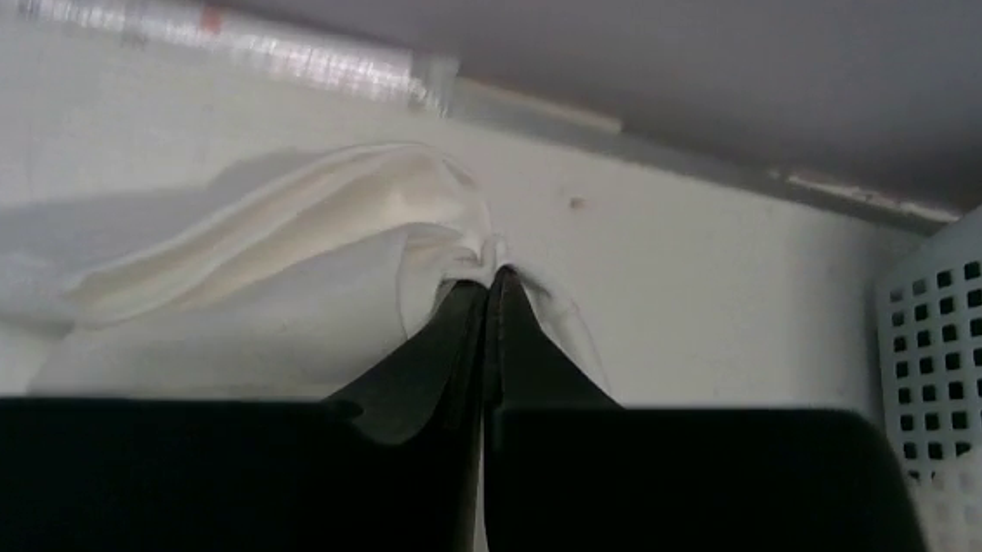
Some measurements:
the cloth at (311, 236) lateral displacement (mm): 59 left
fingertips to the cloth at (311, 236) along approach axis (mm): 47
